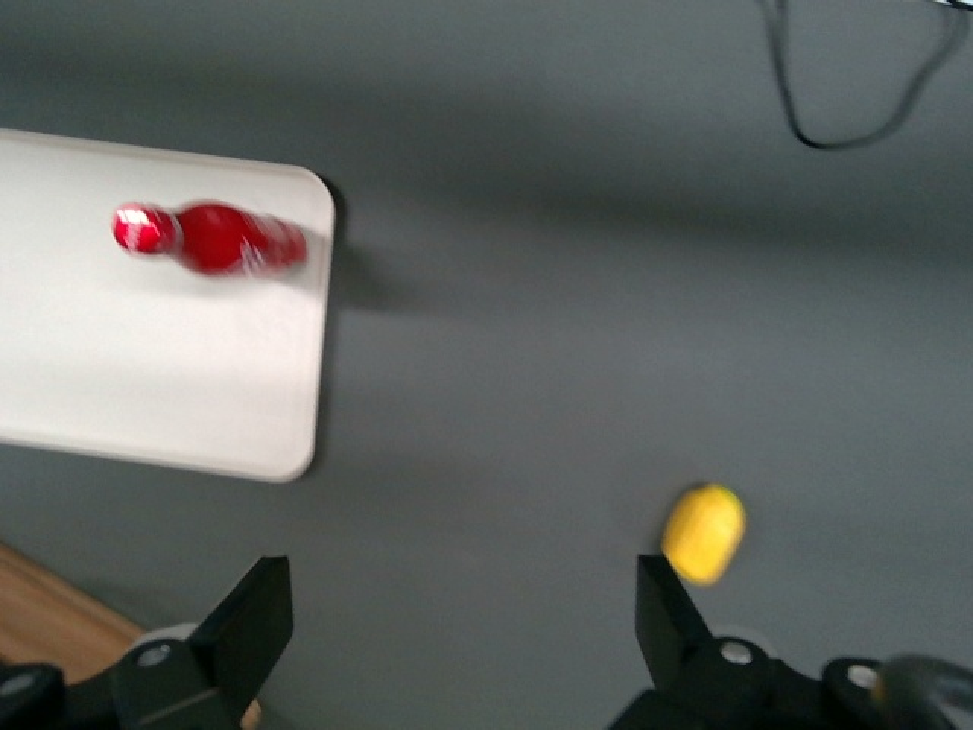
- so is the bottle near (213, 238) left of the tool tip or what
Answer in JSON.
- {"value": true}
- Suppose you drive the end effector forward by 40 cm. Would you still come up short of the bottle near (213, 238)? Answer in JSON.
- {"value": false}
